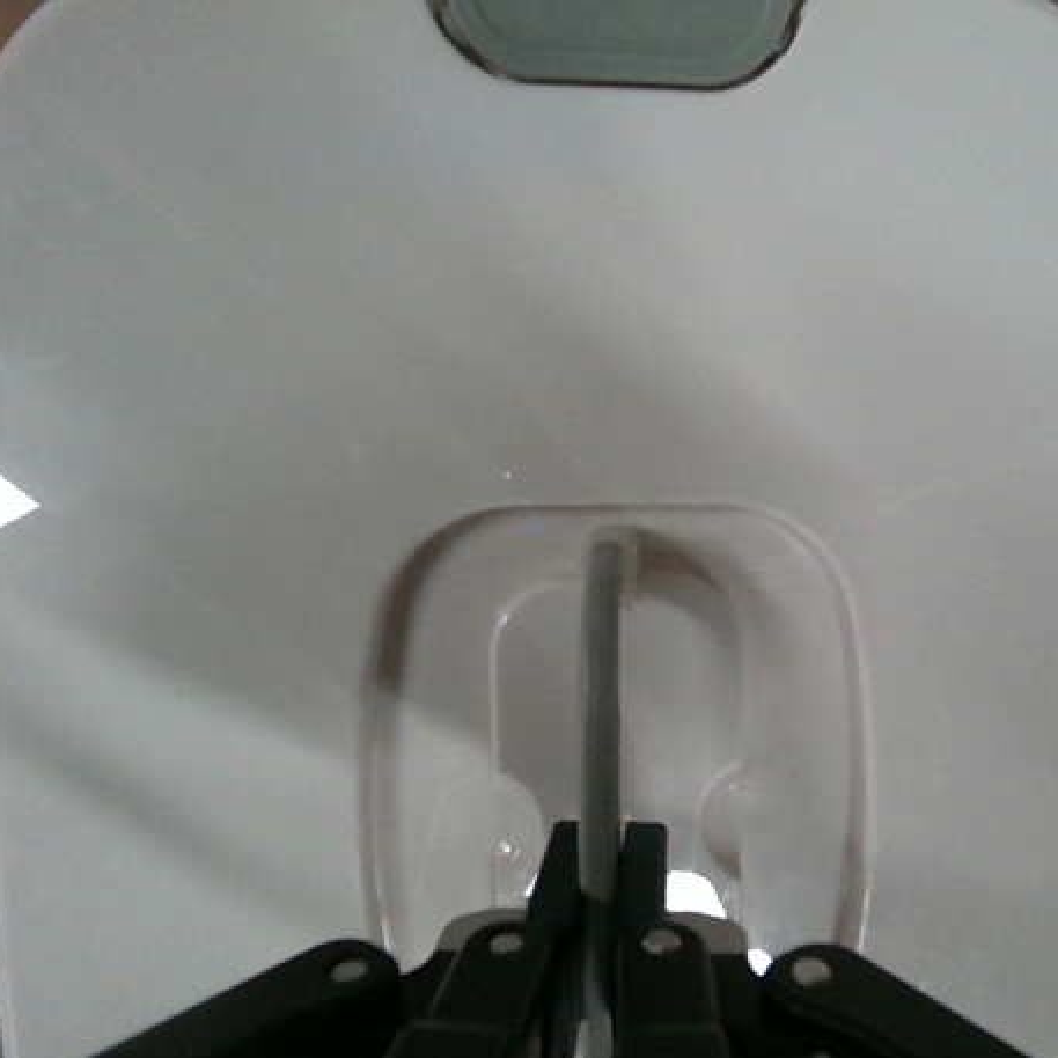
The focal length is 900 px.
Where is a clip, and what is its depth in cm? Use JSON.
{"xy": [610, 35], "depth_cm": 15.9}
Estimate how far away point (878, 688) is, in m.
0.183
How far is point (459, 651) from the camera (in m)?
0.181
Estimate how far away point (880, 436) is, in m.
0.176
